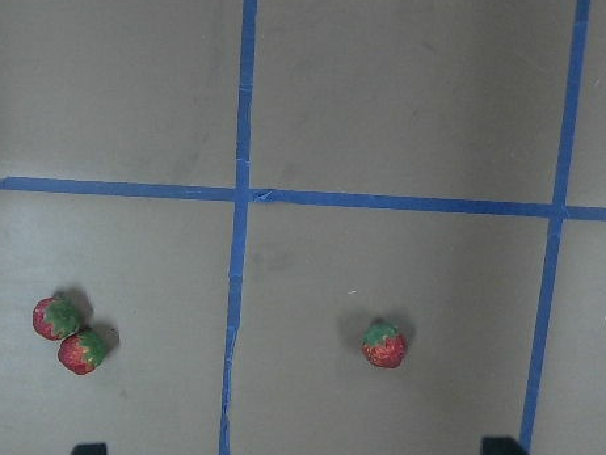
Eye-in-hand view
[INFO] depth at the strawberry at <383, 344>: 441 millimetres
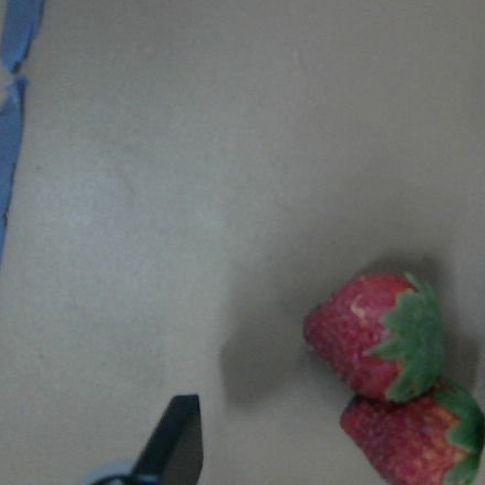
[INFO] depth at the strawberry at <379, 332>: 121 millimetres
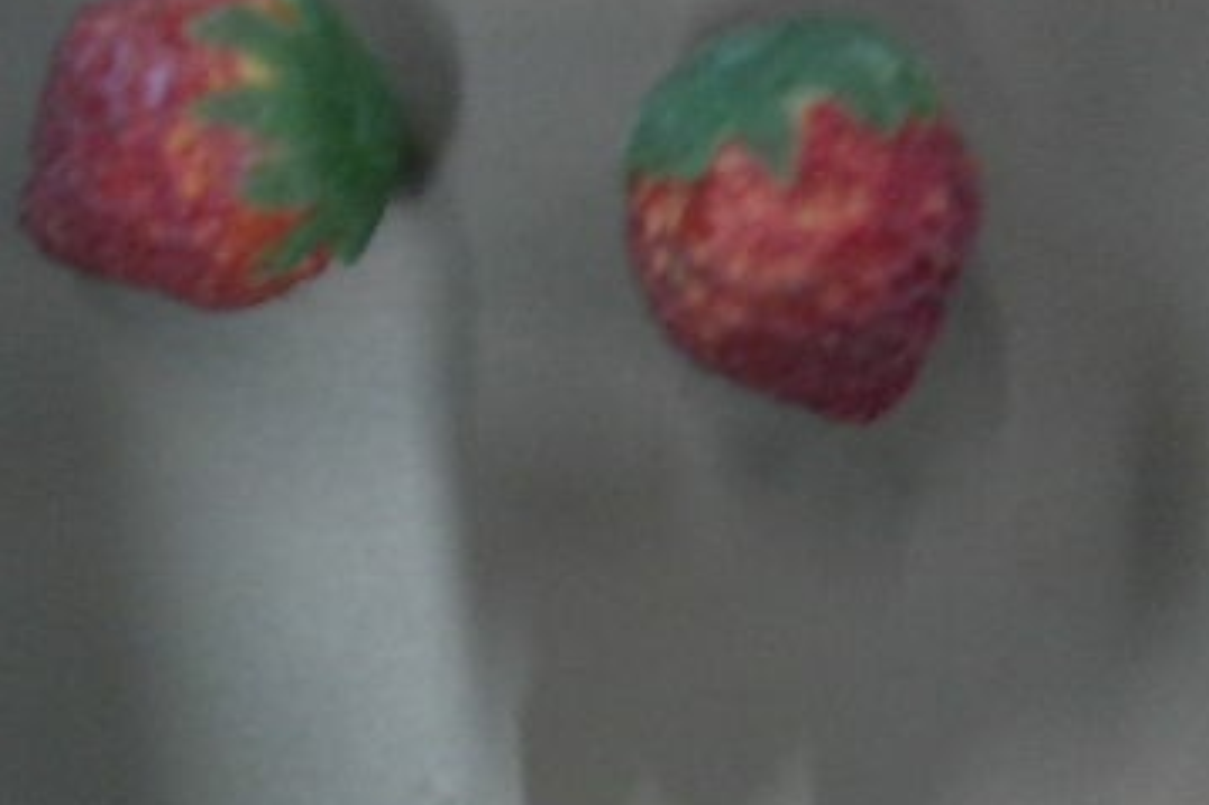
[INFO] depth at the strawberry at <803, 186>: 129 millimetres
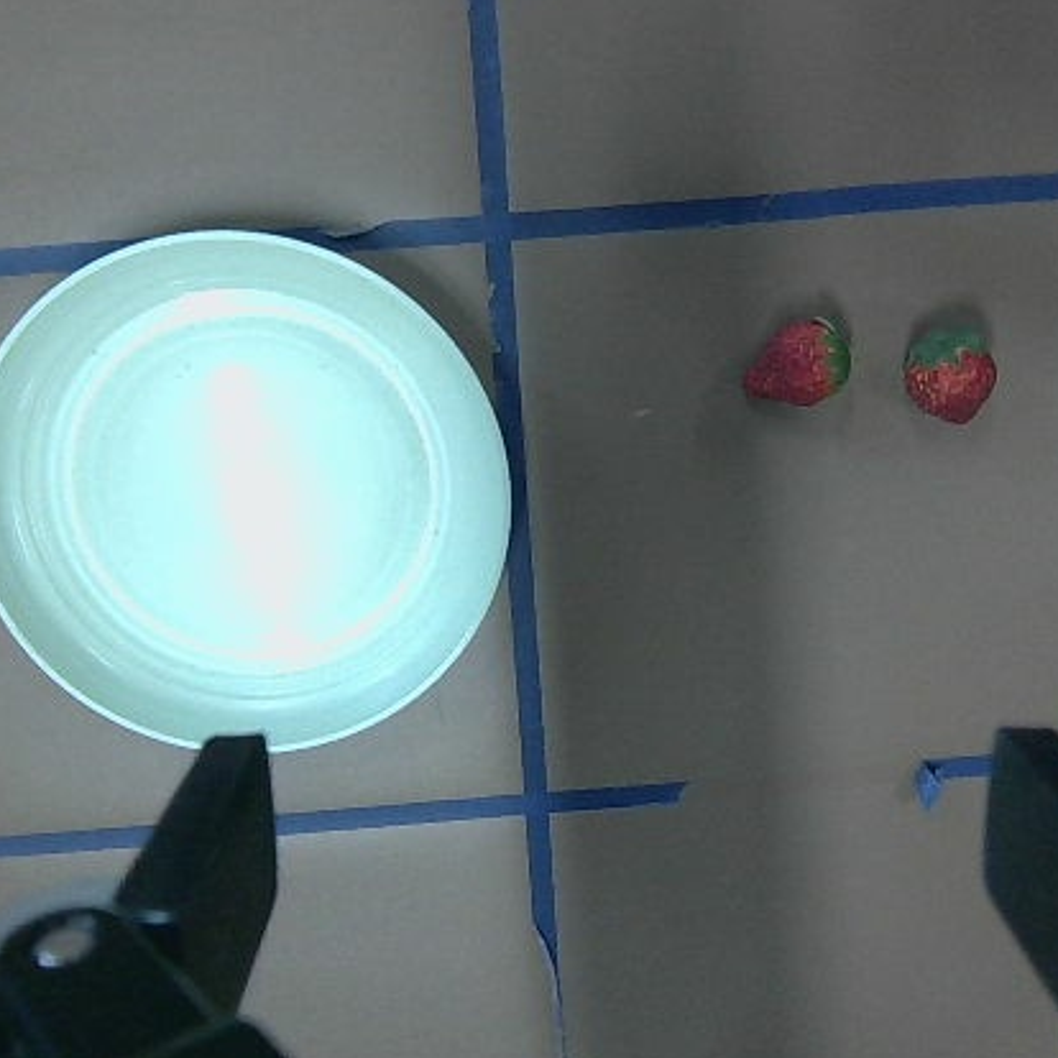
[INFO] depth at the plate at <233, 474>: 450 millimetres
